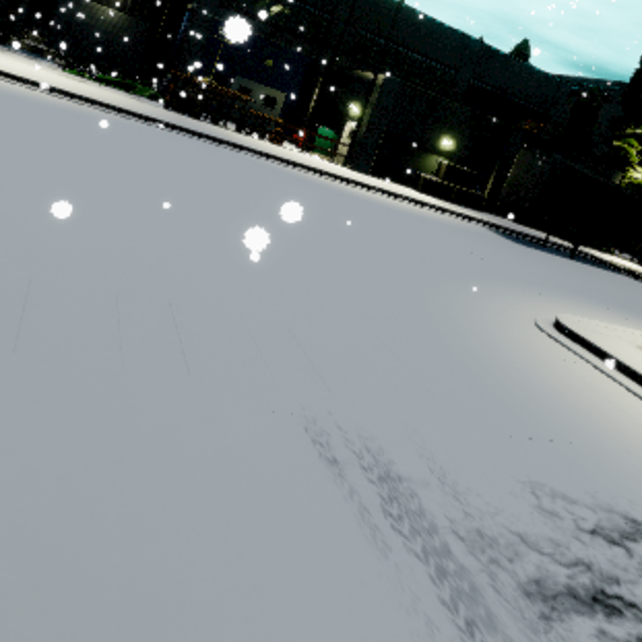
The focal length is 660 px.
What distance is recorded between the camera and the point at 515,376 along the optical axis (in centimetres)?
956

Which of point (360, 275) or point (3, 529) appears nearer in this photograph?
point (3, 529)

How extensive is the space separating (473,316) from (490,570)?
25.1ft

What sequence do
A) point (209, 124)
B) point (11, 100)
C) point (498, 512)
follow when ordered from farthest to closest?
point (209, 124), point (11, 100), point (498, 512)

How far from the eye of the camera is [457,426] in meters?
7.29

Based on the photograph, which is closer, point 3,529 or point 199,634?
point 199,634

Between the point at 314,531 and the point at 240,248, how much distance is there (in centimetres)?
732

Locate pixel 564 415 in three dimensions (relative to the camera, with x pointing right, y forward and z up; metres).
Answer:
(3.23, 8.61, -1.24)

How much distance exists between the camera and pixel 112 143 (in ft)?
58.4

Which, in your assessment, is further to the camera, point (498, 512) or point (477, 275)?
point (477, 275)

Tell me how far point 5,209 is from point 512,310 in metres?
9.41

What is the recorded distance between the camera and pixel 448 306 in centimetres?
1244

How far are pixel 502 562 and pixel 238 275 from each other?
239 inches

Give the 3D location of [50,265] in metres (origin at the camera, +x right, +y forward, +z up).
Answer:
(-2.96, 8.21, 0.72)

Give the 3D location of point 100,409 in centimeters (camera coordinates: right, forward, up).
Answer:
(-159, 563, -60)

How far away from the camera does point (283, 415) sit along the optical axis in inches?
251

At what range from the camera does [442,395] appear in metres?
8.01

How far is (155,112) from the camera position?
26.7 m

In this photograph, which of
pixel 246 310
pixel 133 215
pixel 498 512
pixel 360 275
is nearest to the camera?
pixel 498 512

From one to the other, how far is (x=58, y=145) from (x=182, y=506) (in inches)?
491

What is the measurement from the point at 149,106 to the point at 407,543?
26.8m

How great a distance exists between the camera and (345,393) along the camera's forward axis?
7242 mm

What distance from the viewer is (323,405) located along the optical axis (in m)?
6.79
